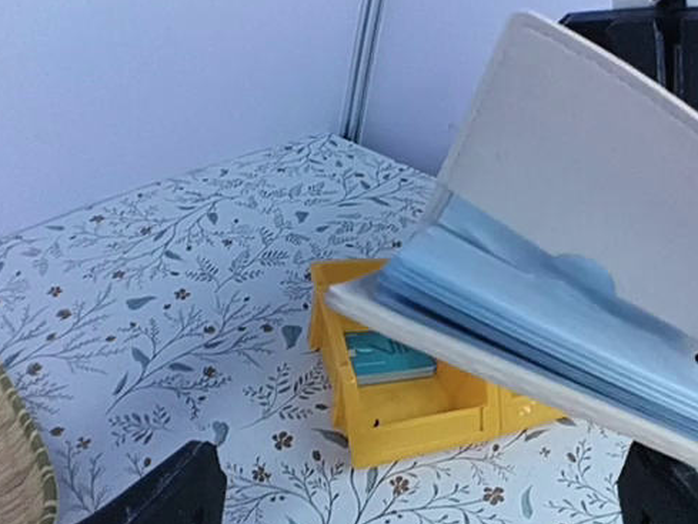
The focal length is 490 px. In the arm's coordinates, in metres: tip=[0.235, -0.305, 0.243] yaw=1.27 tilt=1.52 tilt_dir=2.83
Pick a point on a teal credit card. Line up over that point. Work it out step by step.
Teal credit card: at (383, 360)
Spot straight below the gripper: (422, 475)
Error right in the image ≈ 0.012 m (measured in the arm's xy plane; from this camera angle, the point appears left of the landing spot)
Error up in the image ≈ 0.254 m
Image right, in the arm's axes = (cos(yaw), sin(yaw)) = (cos(1.27), sin(1.27)) = (0.296, 0.955)
Image up, in the arm's axes = (-sin(yaw), cos(yaw)) = (-0.955, 0.296)
Move = error right × image right + error up × image up = 0.012 × (0.296, 0.955) + 0.254 × (-0.955, 0.296) = (-0.239, 0.087) m
New position = tip + move = (0.235, -0.305) + (-0.239, 0.087) = (-0.004, -0.218) m
Distance to move = √((-0.239)² + 0.087²) = 0.254 m
Already lined up (within 0.02 m)? 0.254 ≥ 0.02, so no
